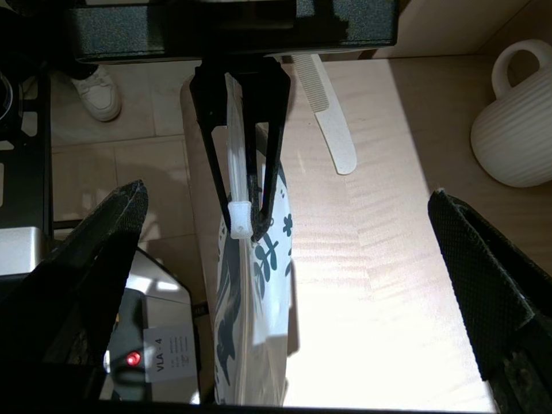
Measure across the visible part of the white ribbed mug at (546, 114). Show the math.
Real span ~ 12.2 cm
Endpoints: (546, 42), (546, 181)
Span in the image = 181 - 42 = 139 px
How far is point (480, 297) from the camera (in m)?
0.088
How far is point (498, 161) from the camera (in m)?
0.348
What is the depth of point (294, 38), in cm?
12.3
